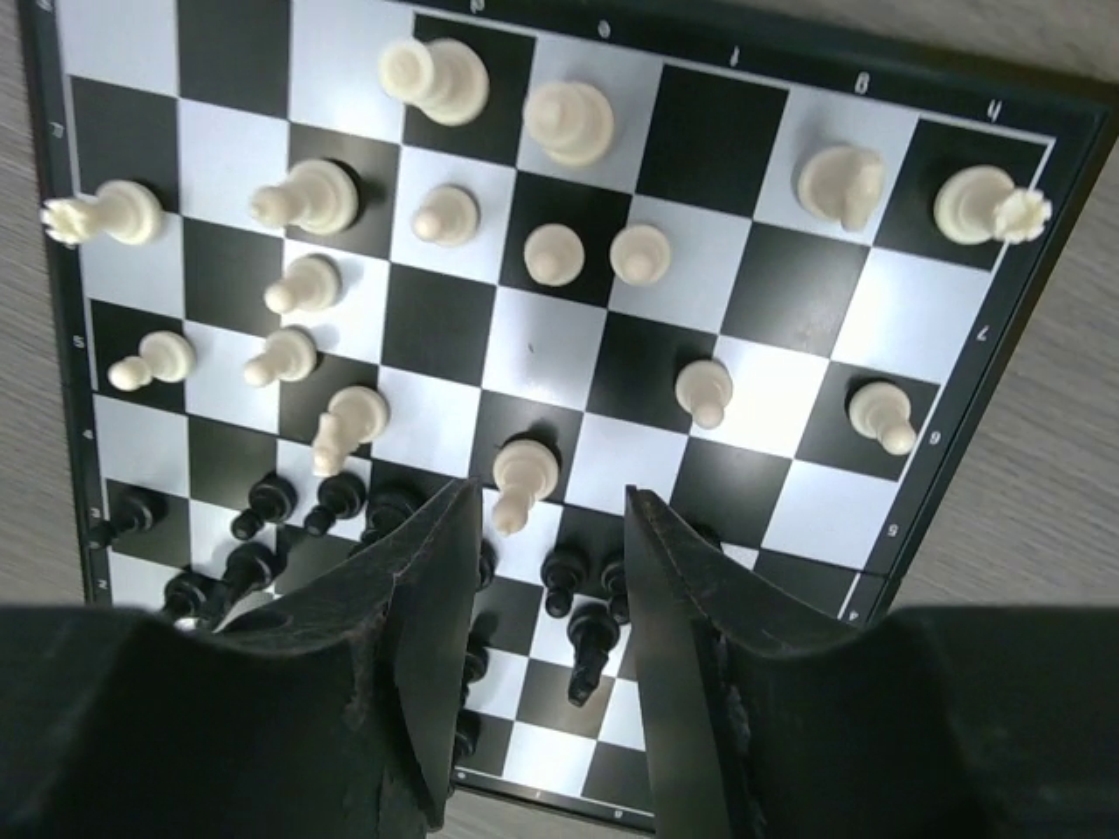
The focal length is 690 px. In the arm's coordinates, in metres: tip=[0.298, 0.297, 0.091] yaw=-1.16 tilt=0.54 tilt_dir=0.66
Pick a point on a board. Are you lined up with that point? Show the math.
Board: pixel (577, 350)
Where the gripper would land: (580, 414)
Error right in the picture ≈ -0.001 m
Error up in the picture ≈ 0.020 m
Picture right, in the arm's axes = (cos(yaw), sin(yaw)) = (cos(-1.16), sin(-1.16)) = (0.399, -0.917)
Picture up, in the arm's axes = (-sin(yaw), cos(yaw)) = (0.917, 0.399)
Move = error right * picture right + error up * picture up = -0.001 * (0.399, -0.917) + 0.020 * (0.917, 0.399) = (0.018, 0.009) m
New position = tip + move = (0.298, 0.297) + (0.018, 0.009) = (0.316, 0.306) m
Length of the move = sqrt(0.018^2 + 0.009^2) = 0.02012 m
Lined up (within 0.02 m)? 0.02012 >= 0.02, so no
